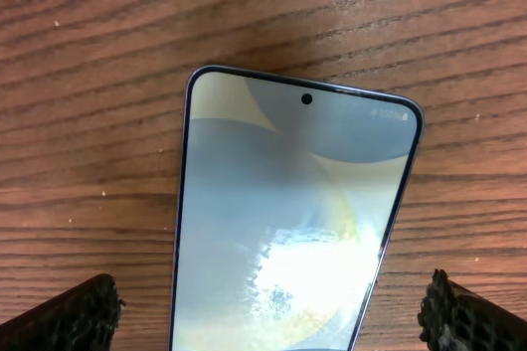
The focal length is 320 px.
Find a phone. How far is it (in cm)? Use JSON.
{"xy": [300, 144], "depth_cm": 11.2}
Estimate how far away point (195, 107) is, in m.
0.109
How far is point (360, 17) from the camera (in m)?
0.099
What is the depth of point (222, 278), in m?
0.131
